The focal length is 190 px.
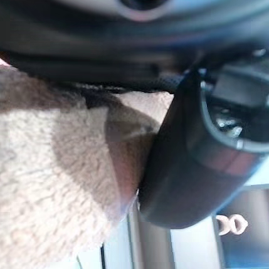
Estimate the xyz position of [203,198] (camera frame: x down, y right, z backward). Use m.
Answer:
(0.022, 0.024, -0.063)

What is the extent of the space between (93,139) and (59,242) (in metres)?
0.037

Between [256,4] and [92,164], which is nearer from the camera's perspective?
[256,4]

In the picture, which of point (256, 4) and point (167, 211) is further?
point (167, 211)

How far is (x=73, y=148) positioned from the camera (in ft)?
0.217

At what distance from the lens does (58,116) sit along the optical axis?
6.8 centimetres

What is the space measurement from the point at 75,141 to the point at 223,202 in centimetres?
5.6

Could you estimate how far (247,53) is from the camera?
0.053 metres

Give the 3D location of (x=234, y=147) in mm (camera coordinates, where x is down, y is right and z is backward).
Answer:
(3, 26, -49)

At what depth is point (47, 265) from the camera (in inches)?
2.56

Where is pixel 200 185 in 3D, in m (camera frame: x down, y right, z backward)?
(0.016, 0.021, -0.060)

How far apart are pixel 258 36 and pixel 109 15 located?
0.039 m

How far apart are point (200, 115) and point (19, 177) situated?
0.055 metres

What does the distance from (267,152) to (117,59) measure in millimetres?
50

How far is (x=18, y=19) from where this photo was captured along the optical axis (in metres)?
0.046

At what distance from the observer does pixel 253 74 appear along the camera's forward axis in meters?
0.053

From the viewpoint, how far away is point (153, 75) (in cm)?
6.5

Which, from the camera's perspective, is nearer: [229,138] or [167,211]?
[229,138]

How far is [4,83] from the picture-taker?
6.3 cm

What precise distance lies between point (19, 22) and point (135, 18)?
0.028m

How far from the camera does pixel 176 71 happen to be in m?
0.063
